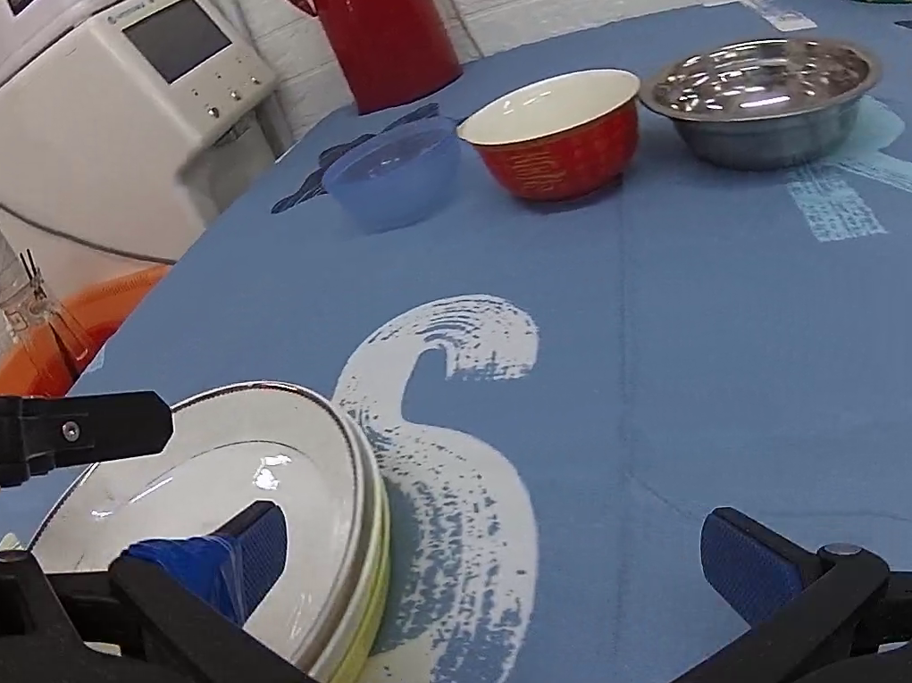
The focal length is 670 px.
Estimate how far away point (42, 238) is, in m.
0.803
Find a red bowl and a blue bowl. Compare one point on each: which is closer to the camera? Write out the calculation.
Red bowl: at (557, 137), depth ~ 33.2 cm
Blue bowl: at (399, 177), depth ~ 40.5 cm
Depths: 33.2 < 40.5
Closer to the camera: red bowl
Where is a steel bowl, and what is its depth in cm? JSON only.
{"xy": [806, 84], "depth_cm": 34.9}
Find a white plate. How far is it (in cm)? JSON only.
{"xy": [245, 443], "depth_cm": 27.0}
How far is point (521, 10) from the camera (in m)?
0.757
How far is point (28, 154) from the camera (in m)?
0.709
